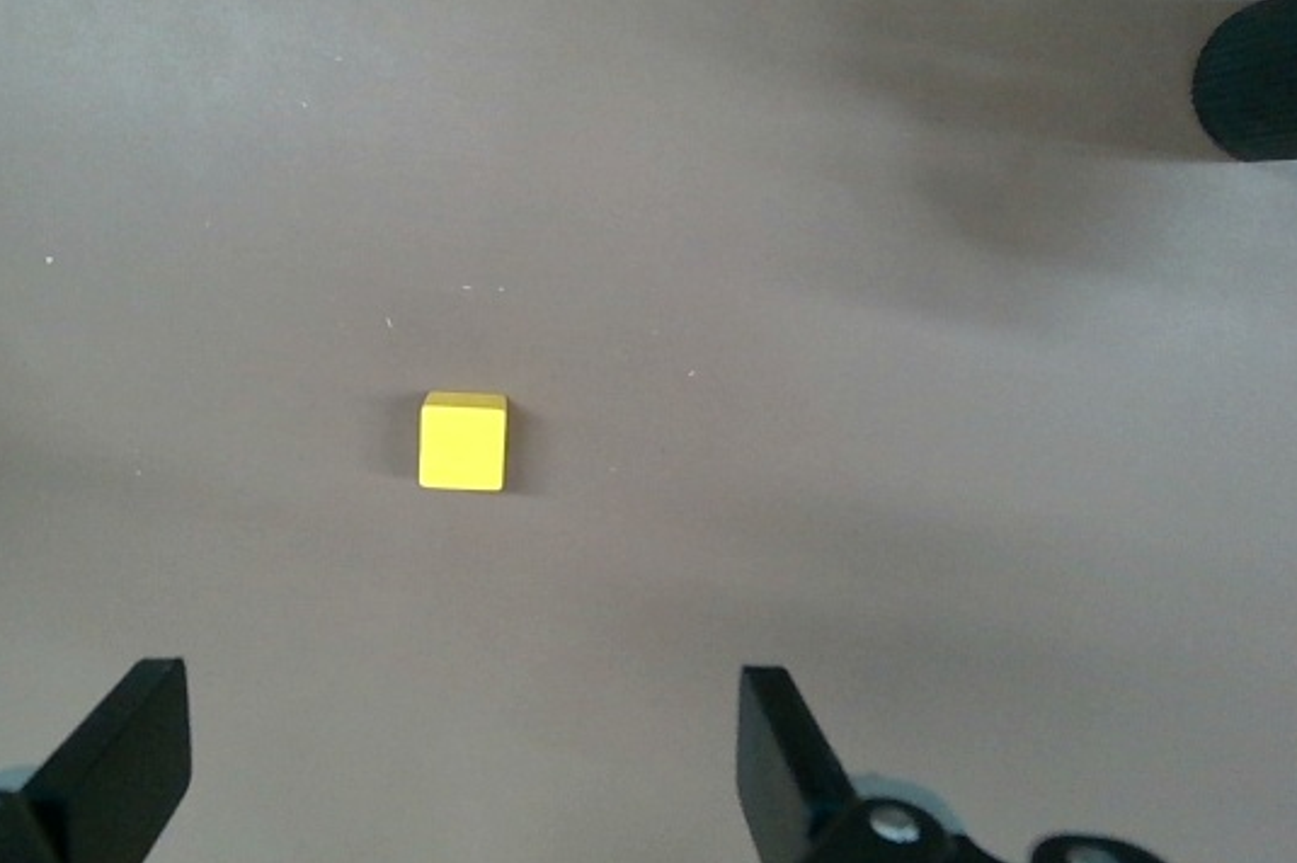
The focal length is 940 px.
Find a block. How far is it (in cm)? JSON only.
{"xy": [466, 439], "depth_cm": 55.6}
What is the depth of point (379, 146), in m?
0.58
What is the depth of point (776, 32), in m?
0.56
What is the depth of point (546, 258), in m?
0.59
